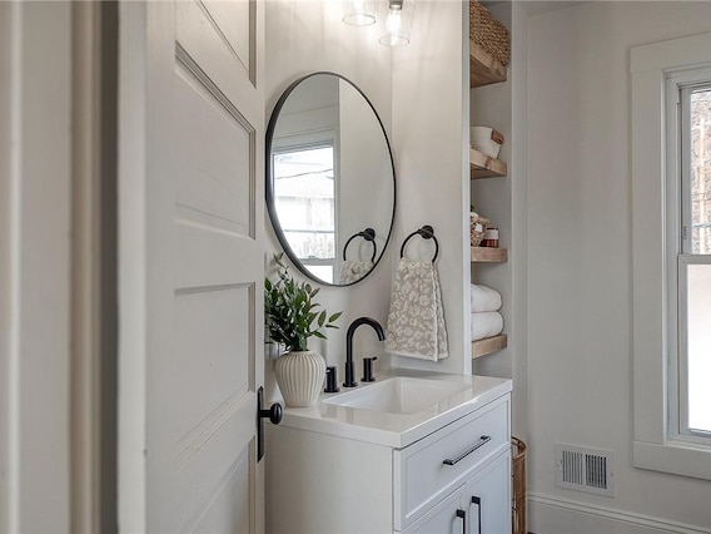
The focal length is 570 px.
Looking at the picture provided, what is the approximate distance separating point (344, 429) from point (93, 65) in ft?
3.47

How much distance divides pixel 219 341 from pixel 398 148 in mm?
1493

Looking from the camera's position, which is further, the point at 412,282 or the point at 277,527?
the point at 412,282

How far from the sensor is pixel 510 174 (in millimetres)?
2576

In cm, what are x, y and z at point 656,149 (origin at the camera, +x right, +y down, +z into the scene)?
(130, -50, 248)

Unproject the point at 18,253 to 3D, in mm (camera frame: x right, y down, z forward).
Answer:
(-278, -11, 461)

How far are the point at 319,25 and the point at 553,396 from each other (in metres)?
1.95

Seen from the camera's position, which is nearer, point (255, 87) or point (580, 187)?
point (255, 87)

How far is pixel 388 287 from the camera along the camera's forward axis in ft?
7.25

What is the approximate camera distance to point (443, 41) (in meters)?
2.12

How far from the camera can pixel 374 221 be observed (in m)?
2.06

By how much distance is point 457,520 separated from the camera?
5.11 ft

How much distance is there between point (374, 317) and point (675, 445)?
144 cm

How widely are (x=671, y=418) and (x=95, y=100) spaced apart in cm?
268

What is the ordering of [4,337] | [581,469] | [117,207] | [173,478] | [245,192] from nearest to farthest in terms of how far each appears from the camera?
[4,337], [117,207], [173,478], [245,192], [581,469]

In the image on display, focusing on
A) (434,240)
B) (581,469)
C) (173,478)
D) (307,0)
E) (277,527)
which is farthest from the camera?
(581,469)

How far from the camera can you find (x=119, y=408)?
55 cm

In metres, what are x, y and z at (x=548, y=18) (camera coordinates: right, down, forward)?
(0.92, -1.18, 2.72)

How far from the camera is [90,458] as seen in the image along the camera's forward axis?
1.67ft

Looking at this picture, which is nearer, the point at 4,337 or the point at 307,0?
the point at 4,337

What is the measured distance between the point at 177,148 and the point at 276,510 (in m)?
1.15

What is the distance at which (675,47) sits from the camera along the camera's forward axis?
245 centimetres

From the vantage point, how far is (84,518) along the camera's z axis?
0.50 m
